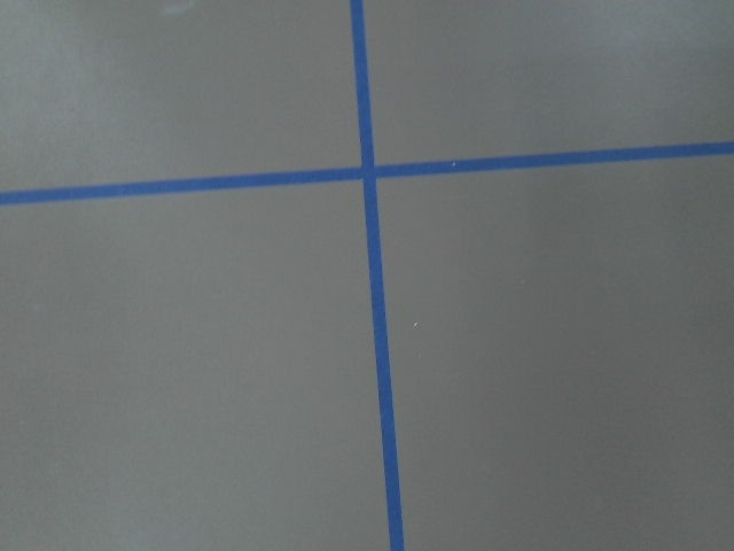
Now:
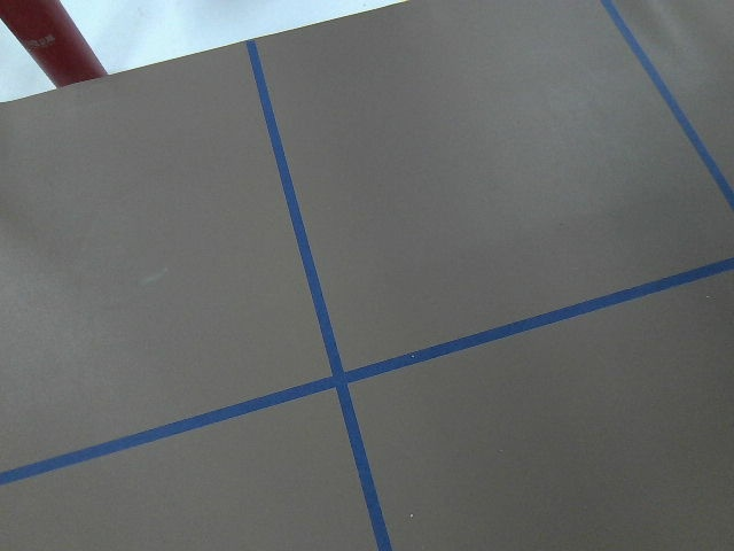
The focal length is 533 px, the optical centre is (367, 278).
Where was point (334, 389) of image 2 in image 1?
[360, 180]
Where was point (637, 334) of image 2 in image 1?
[700, 193]
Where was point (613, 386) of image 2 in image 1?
[657, 241]
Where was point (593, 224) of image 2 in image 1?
[693, 60]
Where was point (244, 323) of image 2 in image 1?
[274, 86]
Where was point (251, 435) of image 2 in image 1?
[263, 210]
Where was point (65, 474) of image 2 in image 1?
[59, 208]
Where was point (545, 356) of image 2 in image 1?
[596, 195]
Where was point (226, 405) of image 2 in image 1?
[241, 173]
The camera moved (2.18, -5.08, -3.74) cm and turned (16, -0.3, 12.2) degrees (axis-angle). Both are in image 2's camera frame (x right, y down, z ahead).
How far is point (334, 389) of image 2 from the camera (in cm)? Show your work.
Same point in image 1: (360, 180)
Lens distortion: small
Corrected for the turn = (360, 180) rotated by (-16, 0.3, -12.2) degrees = (358, 332)
Shift in y = 332 - 389 = -57 px
Pixels from centre = 332 - 278 = 54 px
Depth = (focal length * move down - pixels from centre * move ahead) / shift = (533 * (-5.08) - 54 * (-3.74)) / (-57) = (-2707.64 - (-201.96)) / (-57) = -2505.68 / (-57) = 44.0 cm
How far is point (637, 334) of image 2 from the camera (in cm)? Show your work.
Same point in image 1: (700, 193)
Lens distortion: small
Corrected for the turn = (700, 193) rotated by (-16, 0.3, -12.2) degrees = (687, 274)
Shift in y = 274 - 334 = -60 px
Pixels from centre = 274 - 278 = -4 px
Depth = (focal length * move down - pixels from centre * move ahead) / shift = (533 * (-5.08) - (-4) * (-3.74)) / (-60) = (-2707.64 - 14.96) / (-60) = -2722.6 / (-60) = 45.4 cm
